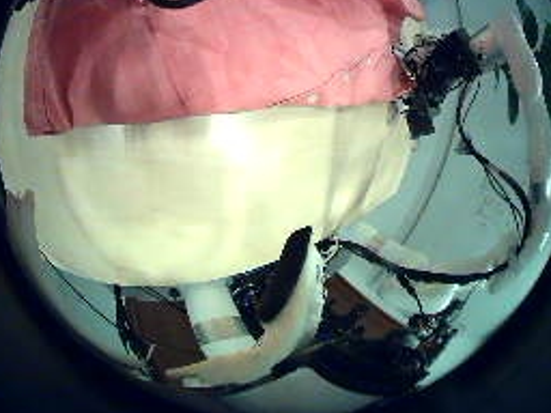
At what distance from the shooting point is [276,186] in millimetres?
238

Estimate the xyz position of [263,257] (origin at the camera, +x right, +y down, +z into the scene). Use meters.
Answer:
(-0.023, 0.101, 0.342)

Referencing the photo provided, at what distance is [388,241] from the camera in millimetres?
453

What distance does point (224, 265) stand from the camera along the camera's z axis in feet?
0.986

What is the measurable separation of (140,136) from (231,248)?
0.208 metres

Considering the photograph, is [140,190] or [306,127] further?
[306,127]

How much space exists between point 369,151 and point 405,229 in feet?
3.868

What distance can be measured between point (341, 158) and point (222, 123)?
0.224 m

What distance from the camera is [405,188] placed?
1019 millimetres

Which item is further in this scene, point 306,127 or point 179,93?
point 306,127

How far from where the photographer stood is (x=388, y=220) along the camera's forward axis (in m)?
1.237

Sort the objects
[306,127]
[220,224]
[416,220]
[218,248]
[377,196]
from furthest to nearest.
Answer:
[416,220]
[377,196]
[218,248]
[220,224]
[306,127]

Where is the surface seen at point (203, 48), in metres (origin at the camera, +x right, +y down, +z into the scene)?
(-0.055, -0.100, 0.069)

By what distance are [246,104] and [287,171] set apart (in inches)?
5.12

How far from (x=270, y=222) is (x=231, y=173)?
120 mm

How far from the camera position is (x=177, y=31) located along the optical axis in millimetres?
53

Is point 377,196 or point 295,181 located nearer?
point 295,181

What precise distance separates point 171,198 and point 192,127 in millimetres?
86

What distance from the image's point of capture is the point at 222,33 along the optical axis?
6.7 cm

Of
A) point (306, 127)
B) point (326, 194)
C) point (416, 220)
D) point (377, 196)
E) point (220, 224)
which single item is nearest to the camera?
point (306, 127)

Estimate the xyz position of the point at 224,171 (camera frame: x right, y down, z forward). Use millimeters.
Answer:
(-58, -37, 183)

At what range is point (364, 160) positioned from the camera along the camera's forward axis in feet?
1.112

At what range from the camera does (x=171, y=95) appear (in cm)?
8.3
